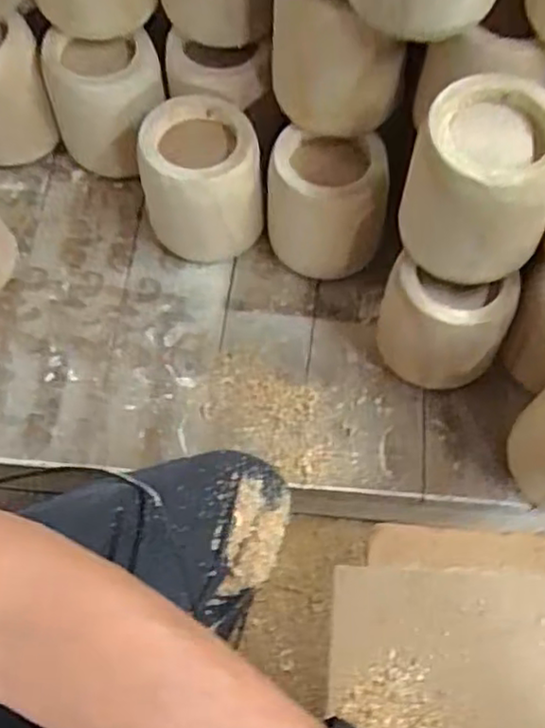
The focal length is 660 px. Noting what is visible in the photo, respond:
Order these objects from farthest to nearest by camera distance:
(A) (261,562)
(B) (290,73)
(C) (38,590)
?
(B) (290,73)
(A) (261,562)
(C) (38,590)

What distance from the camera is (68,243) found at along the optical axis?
902mm

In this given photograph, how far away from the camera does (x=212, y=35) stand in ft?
2.992

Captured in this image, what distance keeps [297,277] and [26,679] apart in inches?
26.08

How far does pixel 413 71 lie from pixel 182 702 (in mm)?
626

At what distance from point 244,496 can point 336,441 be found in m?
0.201

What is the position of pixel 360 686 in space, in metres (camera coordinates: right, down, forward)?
(0.063, 0.230, 0.427)

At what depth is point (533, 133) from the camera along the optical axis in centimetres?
60.3

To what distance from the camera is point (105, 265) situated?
2.891 feet

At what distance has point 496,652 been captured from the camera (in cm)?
43.9

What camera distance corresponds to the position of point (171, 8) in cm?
92.4

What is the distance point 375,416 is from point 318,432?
0.069 metres

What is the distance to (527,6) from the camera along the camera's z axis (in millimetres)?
603

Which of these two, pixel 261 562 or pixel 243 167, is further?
pixel 243 167

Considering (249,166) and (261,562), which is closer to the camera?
(261,562)

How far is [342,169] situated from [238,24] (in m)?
0.238

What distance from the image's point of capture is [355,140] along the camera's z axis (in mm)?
771

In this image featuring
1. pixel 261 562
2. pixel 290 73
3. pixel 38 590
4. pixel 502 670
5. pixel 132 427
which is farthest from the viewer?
pixel 290 73

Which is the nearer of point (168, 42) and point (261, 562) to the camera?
point (261, 562)

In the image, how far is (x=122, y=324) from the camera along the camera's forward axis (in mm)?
835

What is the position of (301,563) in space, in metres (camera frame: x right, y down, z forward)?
(0.036, 0.244, 0.753)

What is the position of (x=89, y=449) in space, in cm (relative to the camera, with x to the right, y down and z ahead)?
(-20.2, 10.5, 74.9)

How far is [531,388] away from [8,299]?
2.057 feet
